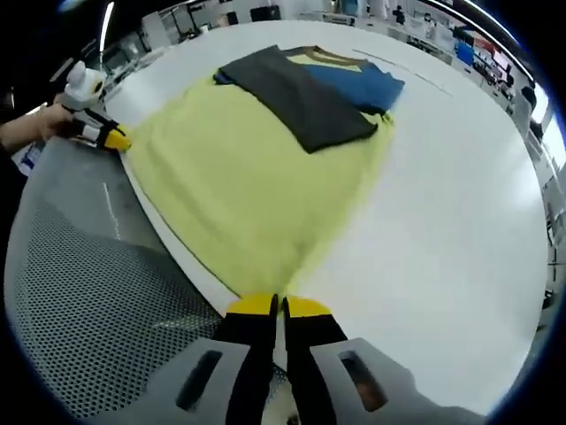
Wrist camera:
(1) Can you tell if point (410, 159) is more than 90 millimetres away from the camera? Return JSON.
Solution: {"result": true}
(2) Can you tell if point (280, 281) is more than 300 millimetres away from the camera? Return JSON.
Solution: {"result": false}
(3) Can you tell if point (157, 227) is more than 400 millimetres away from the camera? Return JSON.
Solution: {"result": false}
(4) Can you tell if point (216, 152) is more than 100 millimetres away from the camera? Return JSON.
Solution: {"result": true}
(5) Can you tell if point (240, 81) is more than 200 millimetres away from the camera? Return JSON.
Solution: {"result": true}
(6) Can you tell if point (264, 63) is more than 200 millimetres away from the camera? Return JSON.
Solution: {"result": true}
